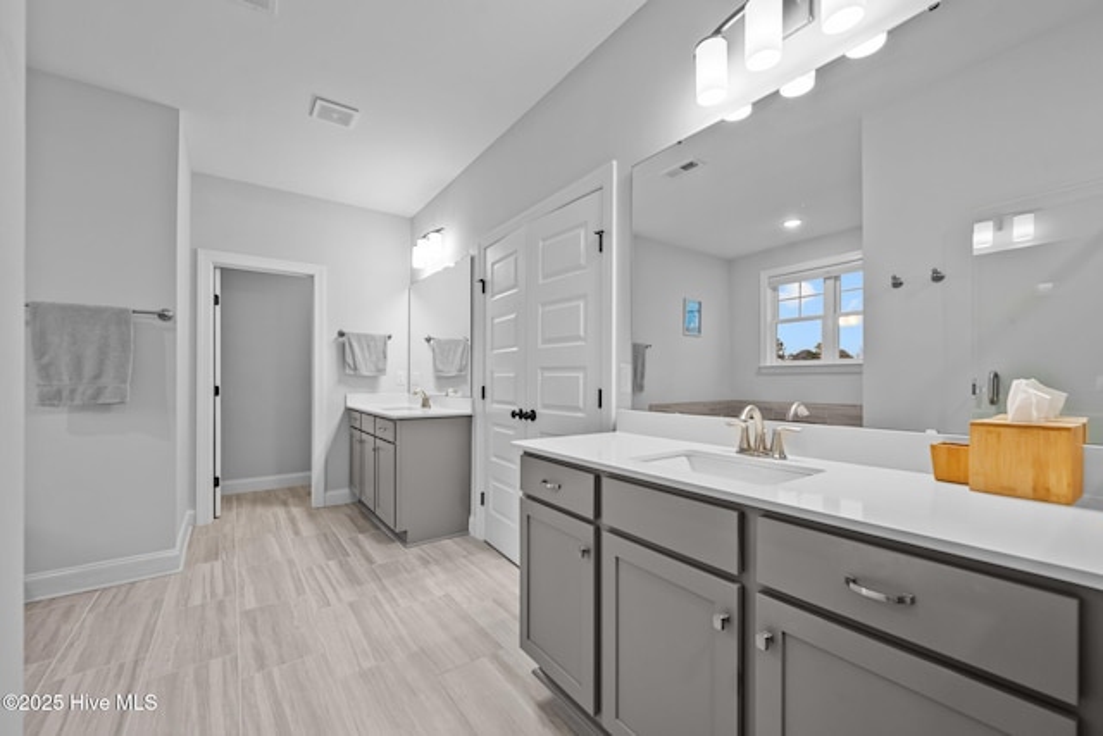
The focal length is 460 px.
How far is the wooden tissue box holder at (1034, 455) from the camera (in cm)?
90.2
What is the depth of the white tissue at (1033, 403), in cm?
92.6
